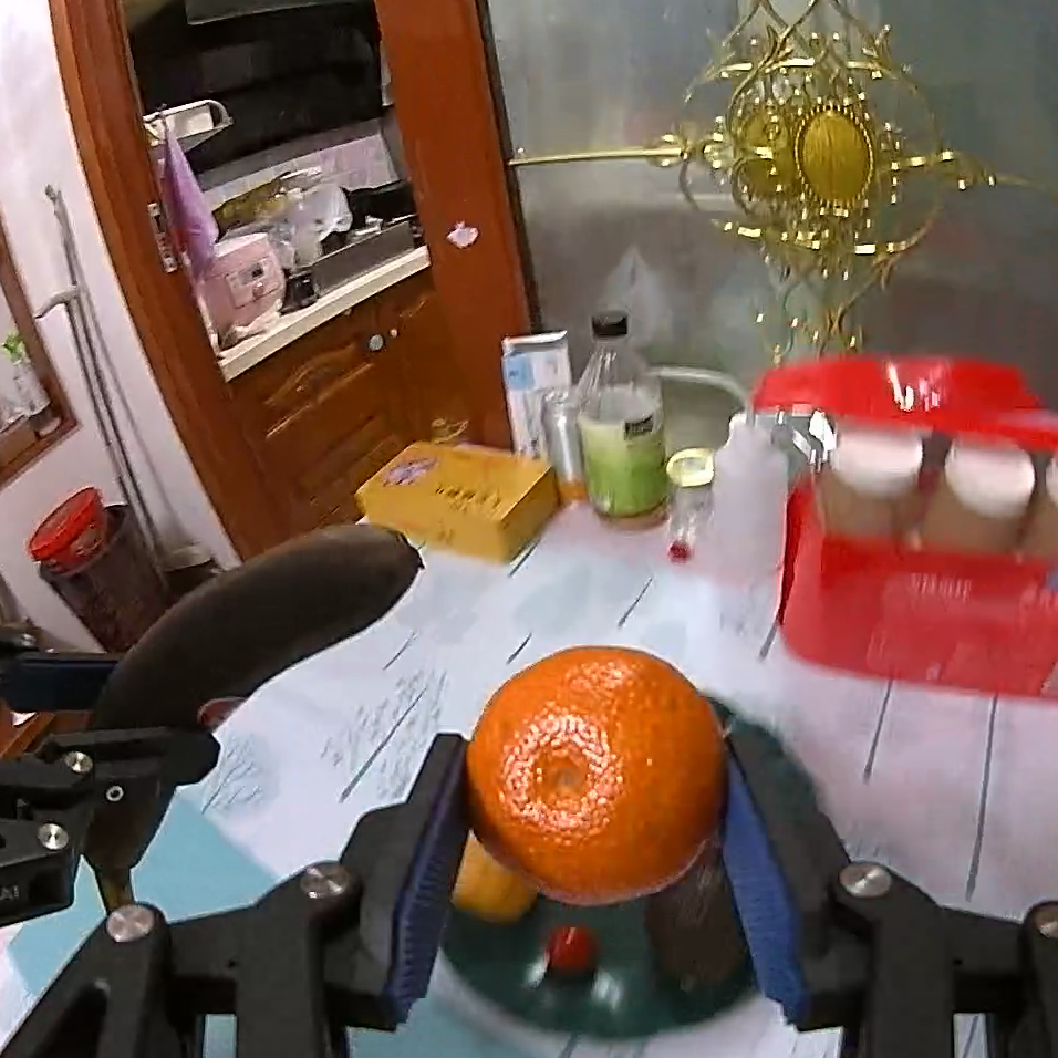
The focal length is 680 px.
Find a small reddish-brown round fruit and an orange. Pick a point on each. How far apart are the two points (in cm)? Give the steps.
Small reddish-brown round fruit: at (574, 943), depth: about 31.9 cm
Orange: at (599, 748), depth: about 10.2 cm
Offset across the image: about 16.8 cm
Depth offset = 31.9 - 10.2 = 21.7 cm
Total distance = sqrt(offset across the image^2 + depth offset^2) = sqrt(16.8^2 + 21.7^2) = 27.4 cm
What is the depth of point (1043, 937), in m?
0.059
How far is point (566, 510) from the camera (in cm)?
65.4
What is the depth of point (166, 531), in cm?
138.2
